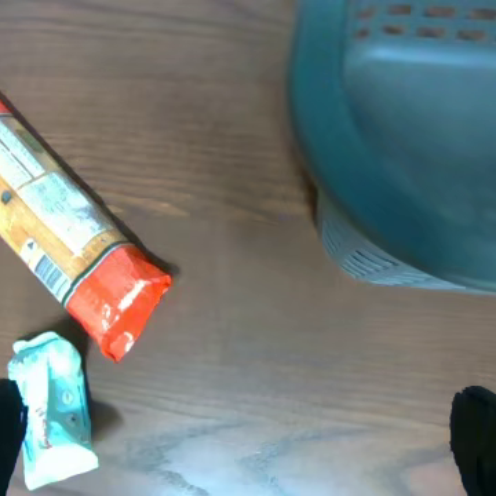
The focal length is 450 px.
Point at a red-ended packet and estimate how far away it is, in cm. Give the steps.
Pixel: (91, 267)
Edges: (8, 243), (75, 182)
Span in the image = √((75 - 8)² + (243 - 182)²) = 91 px
Physical span ≈ 8.0 cm
Depth = focal length × physical span / span in the image = 450 × 8.0 / 91 = 39.6 cm
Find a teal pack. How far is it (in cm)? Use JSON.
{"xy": [46, 372], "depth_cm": 35.6}
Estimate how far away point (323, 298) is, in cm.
40.6
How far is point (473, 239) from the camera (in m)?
0.132
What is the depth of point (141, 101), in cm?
45.4
